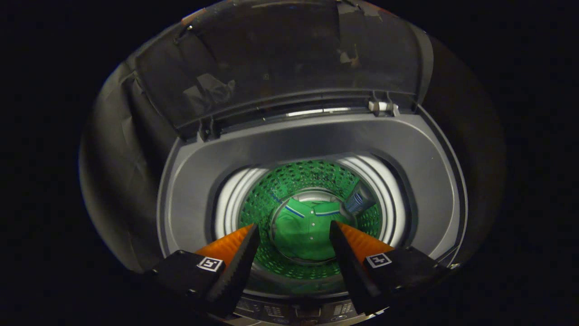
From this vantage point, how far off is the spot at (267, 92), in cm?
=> Roughly 15.9cm from the viewpoint.
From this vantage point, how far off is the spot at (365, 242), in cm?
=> Roughly 9.2cm from the viewpoint.
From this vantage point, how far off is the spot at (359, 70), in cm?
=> Roughly 12.7cm from the viewpoint.
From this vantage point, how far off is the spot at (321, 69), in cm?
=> Roughly 13.2cm from the viewpoint.
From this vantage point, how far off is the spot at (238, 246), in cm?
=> Roughly 9.6cm from the viewpoint.
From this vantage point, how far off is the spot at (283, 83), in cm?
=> Roughly 15.0cm from the viewpoint.
